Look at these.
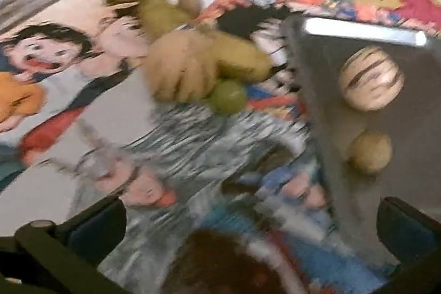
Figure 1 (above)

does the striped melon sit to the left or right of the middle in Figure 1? Right
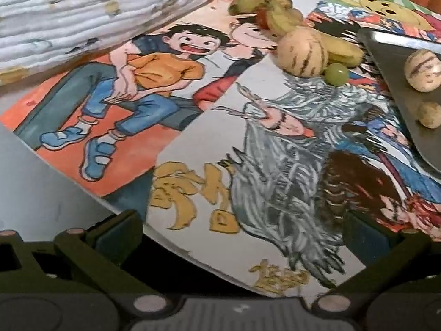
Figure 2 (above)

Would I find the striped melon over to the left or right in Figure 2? Right
